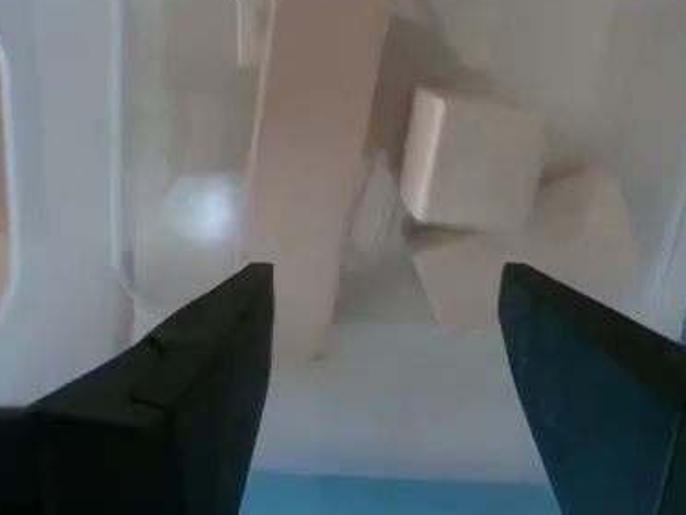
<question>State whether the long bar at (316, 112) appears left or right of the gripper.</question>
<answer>Left, that's it.</answer>
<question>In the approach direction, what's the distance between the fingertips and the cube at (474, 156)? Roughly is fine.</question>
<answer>4cm along the approach axis.</answer>
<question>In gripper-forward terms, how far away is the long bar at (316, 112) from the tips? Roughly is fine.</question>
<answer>5cm more.</answer>
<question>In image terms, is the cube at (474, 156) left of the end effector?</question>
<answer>No.</answer>
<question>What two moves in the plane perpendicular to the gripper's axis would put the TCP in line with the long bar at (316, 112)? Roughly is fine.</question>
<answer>Go 2cm to the left and 2cm up.</answer>
